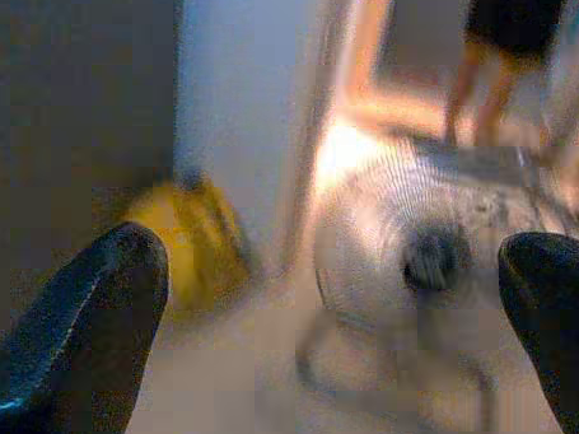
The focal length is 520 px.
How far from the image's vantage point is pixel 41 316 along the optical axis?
7.1 cm

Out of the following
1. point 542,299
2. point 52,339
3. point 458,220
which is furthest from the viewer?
point 458,220

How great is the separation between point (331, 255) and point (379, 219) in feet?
0.35

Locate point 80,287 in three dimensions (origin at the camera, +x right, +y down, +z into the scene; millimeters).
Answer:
(-30, 10, 74)

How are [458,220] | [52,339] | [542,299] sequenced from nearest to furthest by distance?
[52,339]
[542,299]
[458,220]

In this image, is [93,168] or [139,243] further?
[93,168]

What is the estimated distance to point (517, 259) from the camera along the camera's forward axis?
0.328 feet

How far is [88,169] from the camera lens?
0.89 meters

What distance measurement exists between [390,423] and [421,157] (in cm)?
48.6

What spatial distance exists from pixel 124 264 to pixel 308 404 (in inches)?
37.49

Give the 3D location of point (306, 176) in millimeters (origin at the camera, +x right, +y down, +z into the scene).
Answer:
(36, -87, 1101)

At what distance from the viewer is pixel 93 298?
2.85 inches

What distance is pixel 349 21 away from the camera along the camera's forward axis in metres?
1.02

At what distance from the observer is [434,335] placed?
90.2 cm

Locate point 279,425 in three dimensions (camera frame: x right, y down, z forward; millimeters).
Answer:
(-18, 371, 929)

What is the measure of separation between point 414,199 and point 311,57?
1.081ft

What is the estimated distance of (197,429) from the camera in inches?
35.89

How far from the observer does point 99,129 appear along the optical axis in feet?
2.90

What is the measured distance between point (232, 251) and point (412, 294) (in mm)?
408

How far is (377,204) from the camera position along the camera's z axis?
0.89 meters

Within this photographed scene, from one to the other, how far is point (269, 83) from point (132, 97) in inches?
10.19

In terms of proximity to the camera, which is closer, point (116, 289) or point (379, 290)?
point (116, 289)

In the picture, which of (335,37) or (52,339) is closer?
(52,339)
